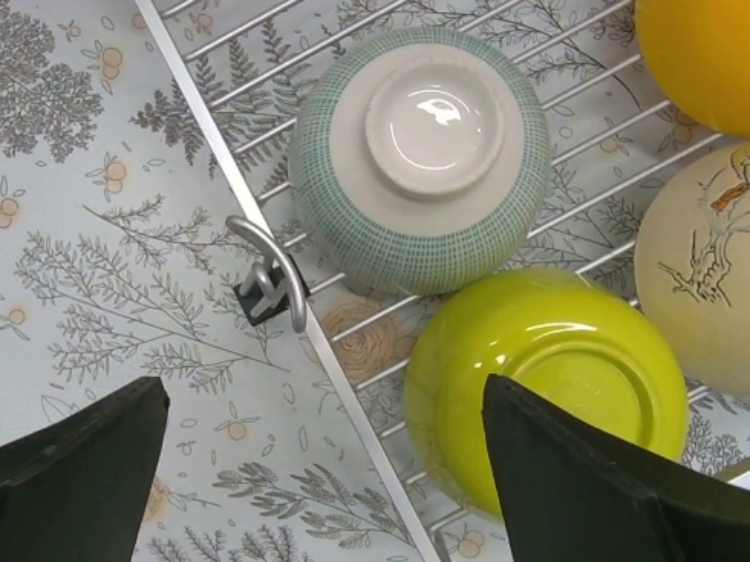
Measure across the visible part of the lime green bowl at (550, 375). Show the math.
Physical size ≈ 10.3 cm
Edge pixels: (407, 427), (665, 340)
Apparent size = √((665 − 407)² + (427 − 340)²) = 272 px
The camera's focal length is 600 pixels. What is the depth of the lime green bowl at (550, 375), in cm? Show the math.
Distance = focal length × physical size ÷ apparent size = 600 × 10.3 ÷ 272 = 22.7 cm
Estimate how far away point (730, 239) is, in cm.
21.5
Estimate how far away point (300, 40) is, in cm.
30.8
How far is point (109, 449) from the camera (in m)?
0.111
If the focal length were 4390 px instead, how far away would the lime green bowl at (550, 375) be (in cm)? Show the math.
Distance = focal length × physical size ÷ apparent size = 4390 × 10.3 ÷ 272 = 166.2 cm
